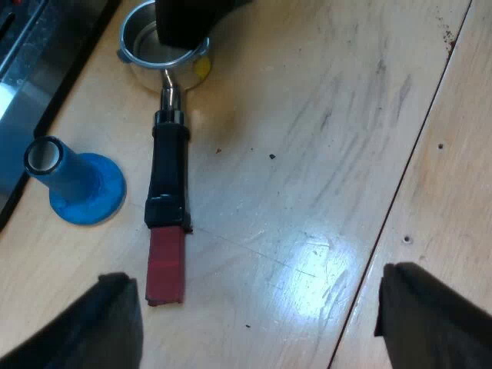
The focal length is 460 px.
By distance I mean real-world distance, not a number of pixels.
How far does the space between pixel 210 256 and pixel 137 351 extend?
200 millimetres

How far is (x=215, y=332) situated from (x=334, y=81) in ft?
0.646

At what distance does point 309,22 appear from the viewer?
1.180 ft

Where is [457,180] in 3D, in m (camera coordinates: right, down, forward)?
(0.139, -0.011, 0.318)

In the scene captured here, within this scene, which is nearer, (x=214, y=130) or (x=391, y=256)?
(x=391, y=256)

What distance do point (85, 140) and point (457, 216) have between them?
0.266 meters

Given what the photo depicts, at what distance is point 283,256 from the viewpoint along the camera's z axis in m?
0.312

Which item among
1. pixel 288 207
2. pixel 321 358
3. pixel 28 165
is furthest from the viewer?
pixel 288 207

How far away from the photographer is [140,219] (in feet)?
1.065

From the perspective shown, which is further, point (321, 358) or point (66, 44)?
point (66, 44)

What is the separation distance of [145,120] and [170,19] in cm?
12.0

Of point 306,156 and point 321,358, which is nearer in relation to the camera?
point 321,358

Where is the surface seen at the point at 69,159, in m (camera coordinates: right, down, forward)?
(-0.105, -0.021, 0.270)

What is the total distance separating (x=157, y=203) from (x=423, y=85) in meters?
0.207

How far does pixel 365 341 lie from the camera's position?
11.56 inches

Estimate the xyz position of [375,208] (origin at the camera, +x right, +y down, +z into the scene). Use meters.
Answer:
(0.084, 0.008, 0.317)

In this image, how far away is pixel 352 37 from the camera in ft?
1.161

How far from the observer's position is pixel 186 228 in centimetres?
31.0

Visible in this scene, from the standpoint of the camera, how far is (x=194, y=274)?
0.312 m

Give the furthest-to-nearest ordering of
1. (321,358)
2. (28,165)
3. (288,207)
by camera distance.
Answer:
(288,207)
(321,358)
(28,165)

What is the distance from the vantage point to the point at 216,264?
12.33 inches

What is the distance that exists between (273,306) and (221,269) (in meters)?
0.042

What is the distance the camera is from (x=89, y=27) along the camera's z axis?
33.9cm
